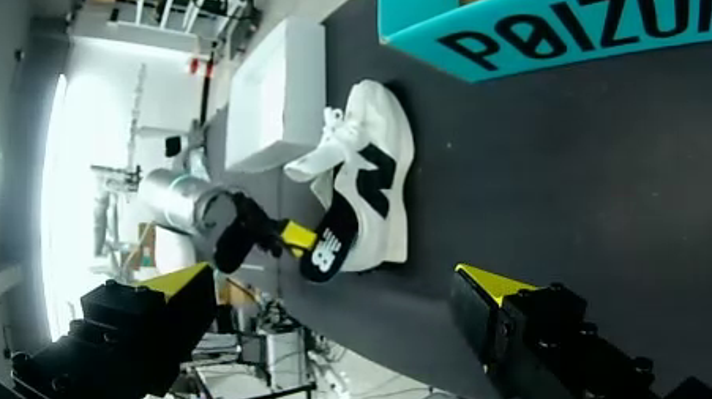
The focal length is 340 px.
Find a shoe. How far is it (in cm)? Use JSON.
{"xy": [359, 166], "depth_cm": 45.4}
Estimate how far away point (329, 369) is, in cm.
180.5
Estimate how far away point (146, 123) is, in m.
4.222
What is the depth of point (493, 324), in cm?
7.6
